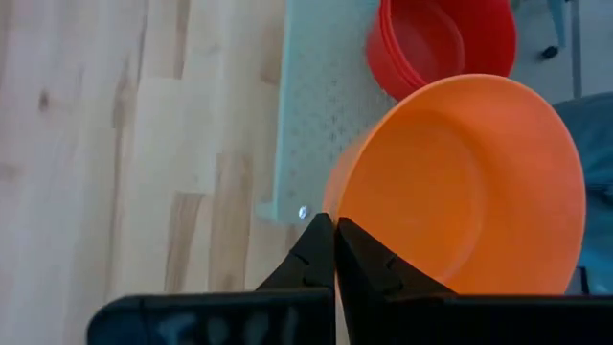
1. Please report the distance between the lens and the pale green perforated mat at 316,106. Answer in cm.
approximately 25.6 centimetres
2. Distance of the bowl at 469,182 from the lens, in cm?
approximately 16.2 centimetres
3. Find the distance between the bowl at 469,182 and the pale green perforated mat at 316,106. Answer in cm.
approximately 13.7 centimetres
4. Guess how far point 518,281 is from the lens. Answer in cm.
approximately 14.7 centimetres
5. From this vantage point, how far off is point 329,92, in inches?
approximately 10.3 inches
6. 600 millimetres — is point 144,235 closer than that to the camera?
yes
